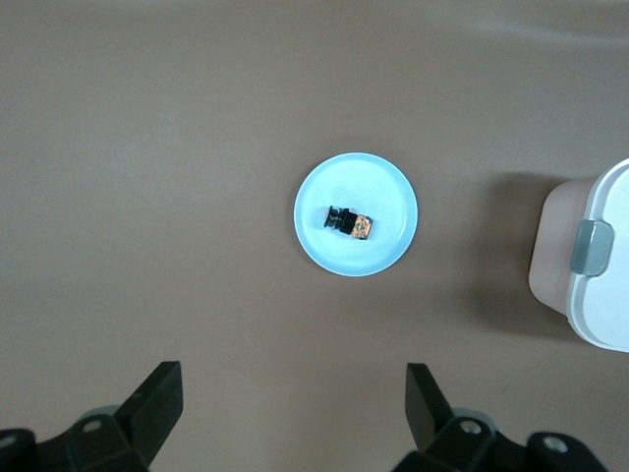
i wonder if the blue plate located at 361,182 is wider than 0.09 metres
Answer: yes
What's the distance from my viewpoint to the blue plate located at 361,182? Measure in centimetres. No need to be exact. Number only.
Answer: 58
